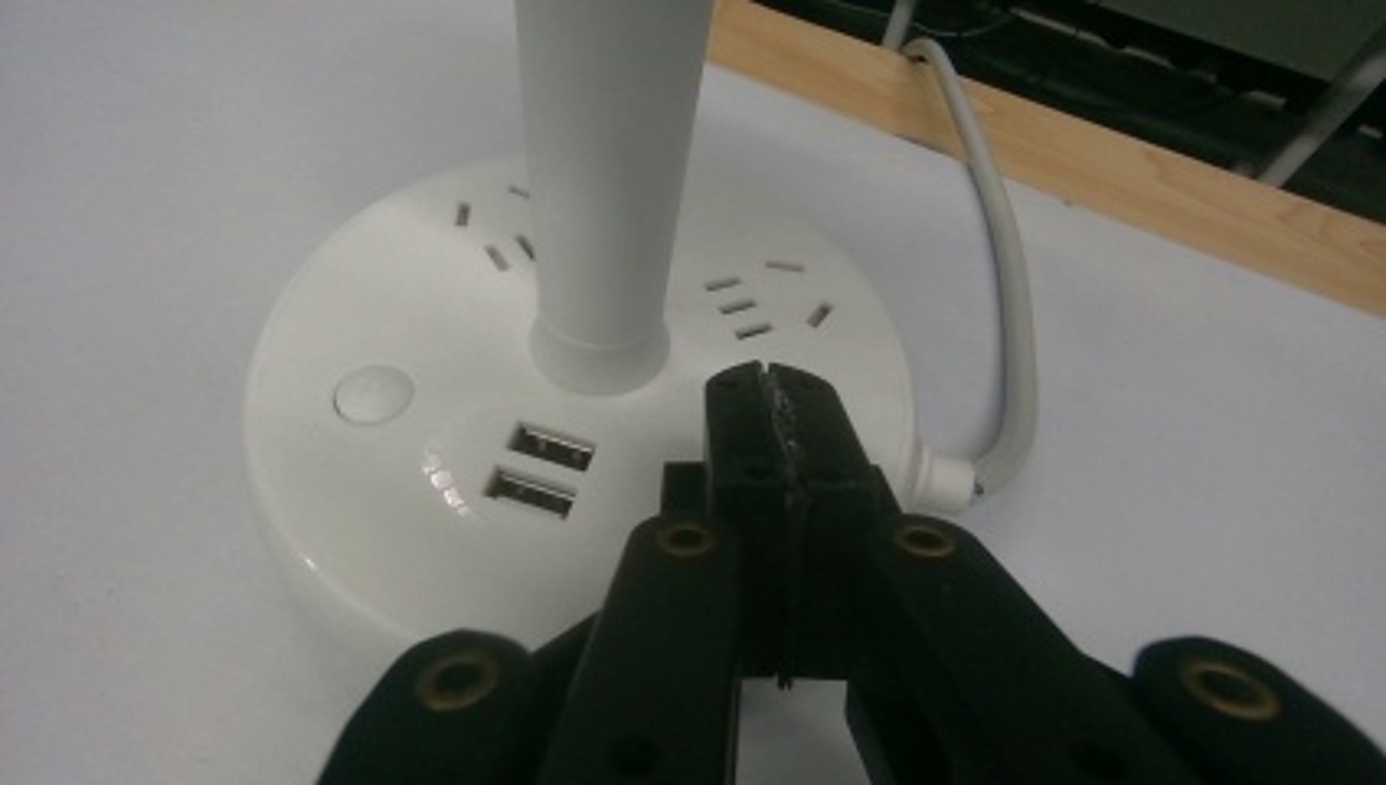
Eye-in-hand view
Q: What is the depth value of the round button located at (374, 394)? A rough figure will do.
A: approximately 12cm
